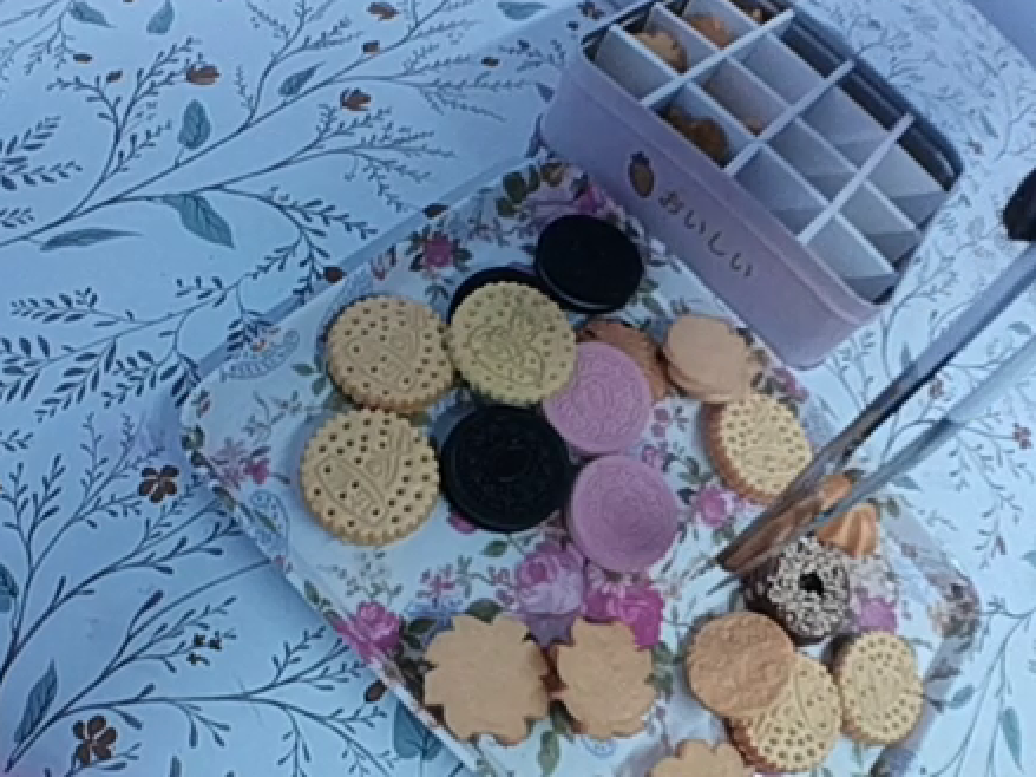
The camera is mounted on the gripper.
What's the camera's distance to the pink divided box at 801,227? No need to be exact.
33cm.
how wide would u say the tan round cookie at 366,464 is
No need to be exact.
I'd estimate 5cm.
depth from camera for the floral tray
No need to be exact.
About 28cm.
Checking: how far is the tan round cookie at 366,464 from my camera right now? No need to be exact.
About 27cm from the camera.
